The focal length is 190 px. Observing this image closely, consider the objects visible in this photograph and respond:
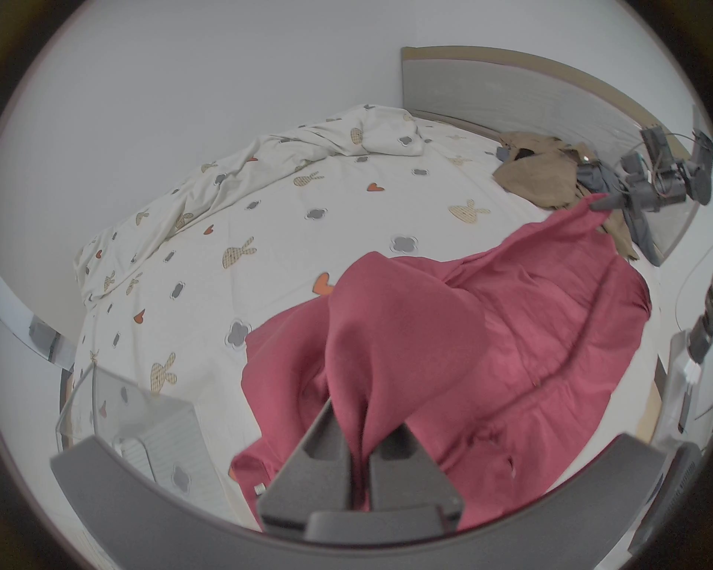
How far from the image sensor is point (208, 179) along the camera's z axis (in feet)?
1.472

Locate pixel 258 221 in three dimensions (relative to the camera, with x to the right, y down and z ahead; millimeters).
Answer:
(-214, -142, 382)

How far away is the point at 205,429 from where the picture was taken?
14.8 cm

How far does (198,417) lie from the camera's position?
0.515 feet

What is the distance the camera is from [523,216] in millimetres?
286

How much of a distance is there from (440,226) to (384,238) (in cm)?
9.8

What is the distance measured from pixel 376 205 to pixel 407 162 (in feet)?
0.810

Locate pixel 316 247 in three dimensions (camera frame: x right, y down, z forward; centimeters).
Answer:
(-6.3, -6.1, 29.9)

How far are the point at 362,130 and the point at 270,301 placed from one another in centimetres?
58.8

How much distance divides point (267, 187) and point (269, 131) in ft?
1.501

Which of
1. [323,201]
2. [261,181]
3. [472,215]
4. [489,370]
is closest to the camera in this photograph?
[489,370]

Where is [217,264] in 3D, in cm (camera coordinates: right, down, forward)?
(-26.5, -4.2, 31.7)

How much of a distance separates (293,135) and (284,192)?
0.944 ft

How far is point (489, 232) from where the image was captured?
0.271 metres

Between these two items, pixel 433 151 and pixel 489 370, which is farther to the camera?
pixel 433 151

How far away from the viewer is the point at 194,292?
0.280 m

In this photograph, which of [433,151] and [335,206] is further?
[433,151]

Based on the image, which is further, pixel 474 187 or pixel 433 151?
pixel 433 151

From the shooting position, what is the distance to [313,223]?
13.40 inches

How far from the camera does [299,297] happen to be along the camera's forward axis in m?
0.244

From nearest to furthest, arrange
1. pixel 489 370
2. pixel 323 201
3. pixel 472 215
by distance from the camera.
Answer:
pixel 489 370 → pixel 472 215 → pixel 323 201

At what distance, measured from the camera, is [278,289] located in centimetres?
25.6

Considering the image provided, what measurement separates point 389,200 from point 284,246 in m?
0.217
